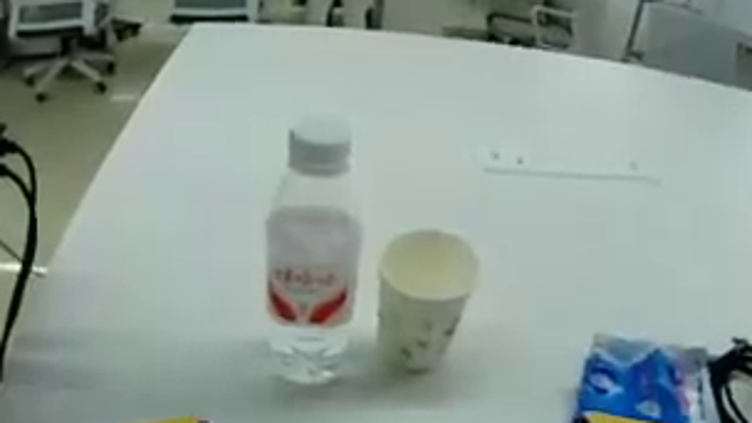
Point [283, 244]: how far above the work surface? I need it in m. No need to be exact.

0.12

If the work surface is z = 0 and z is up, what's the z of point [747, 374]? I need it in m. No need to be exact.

0.00

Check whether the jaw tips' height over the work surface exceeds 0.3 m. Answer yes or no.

No.

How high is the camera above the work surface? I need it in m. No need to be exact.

0.29

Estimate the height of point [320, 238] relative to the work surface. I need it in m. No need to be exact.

0.13

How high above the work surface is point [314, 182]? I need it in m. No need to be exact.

0.15

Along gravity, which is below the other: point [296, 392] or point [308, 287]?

point [296, 392]

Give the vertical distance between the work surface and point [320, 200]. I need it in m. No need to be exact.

0.14

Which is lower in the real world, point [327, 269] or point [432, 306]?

point [432, 306]

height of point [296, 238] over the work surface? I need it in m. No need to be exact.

0.12

